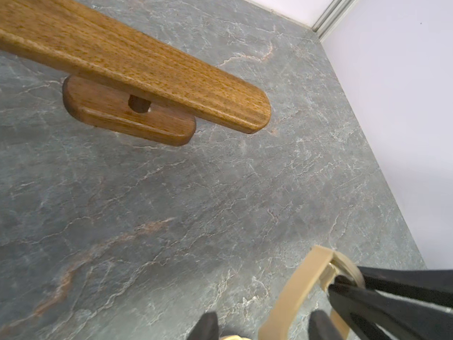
the stand at (97, 46) side-to-side offset relative to the gripper - 12.5 cm to the left
axial distance tip to the stand at (97, 46) - 15.3 cm
Cam view up-or-down from the tool axis for the stand at (97, 46) - Up
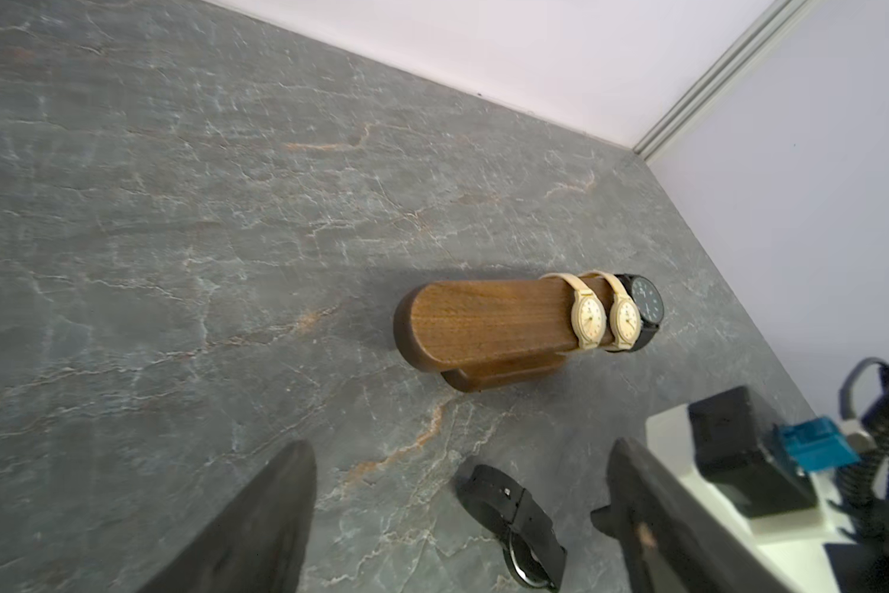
the stand at (484, 317) side-to-side offset relative to the gripper - 1.9 cm to the right
axial distance tip to the stand at (484, 317) - 13.9 cm
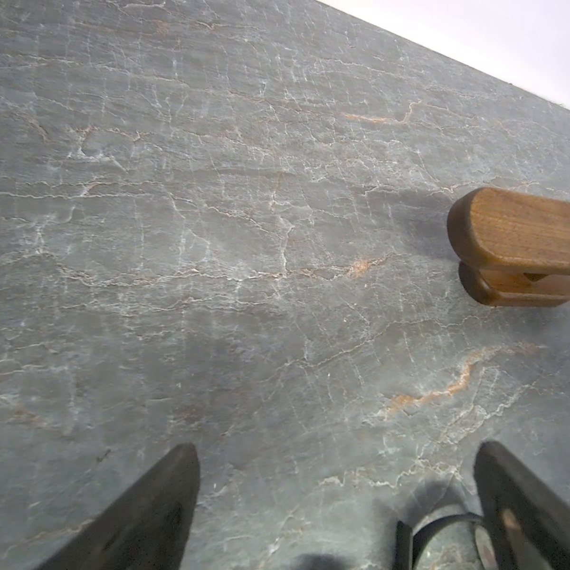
the stand at (532, 232) side-to-side offset relative to the gripper - 13.4 cm to the right
axial distance tip to the stand at (532, 232) - 14.1 cm
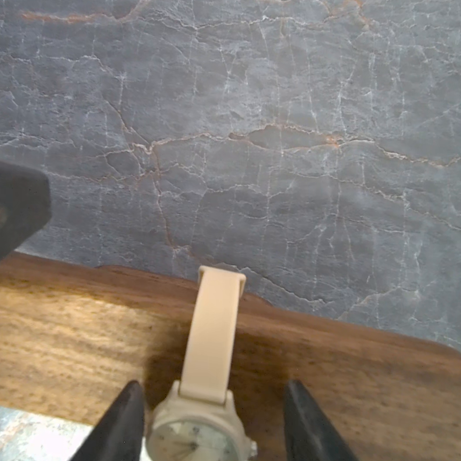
the bar at (61, 336) side-to-side offset relative to the gripper - 5.1 cm to the left
axial distance tip to the bar at (61, 336) - 1.0 cm
